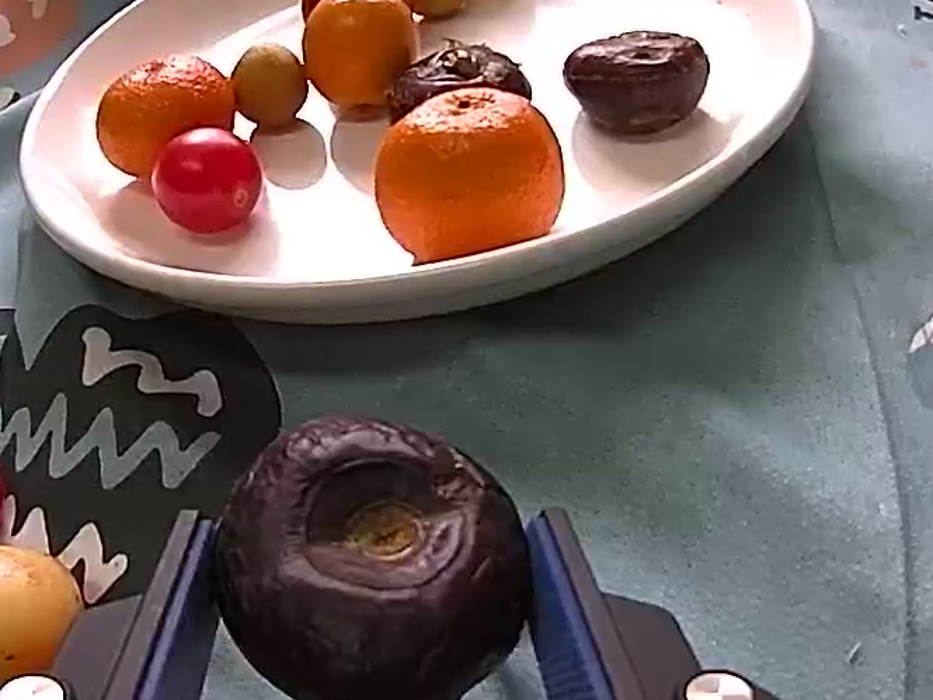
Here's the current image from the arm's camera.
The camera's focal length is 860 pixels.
<question>If you ran np.fliplr on the photo, which side would the dark brown fruit located at column 636, row 80 appear on, left or right?
a) right b) left</question>
<answer>b)</answer>
<question>Which is horizontally closer to the left edge of the image, the mandarin located at column 472, row 169 or the red tomato located at column 206, row 181?
a) the red tomato b) the mandarin</question>
<answer>a)</answer>
<question>Choose false or true: the red tomato located at column 206, row 181 is to the left of the dark brown fruit located at column 636, row 80.
a) true b) false</question>
<answer>a)</answer>
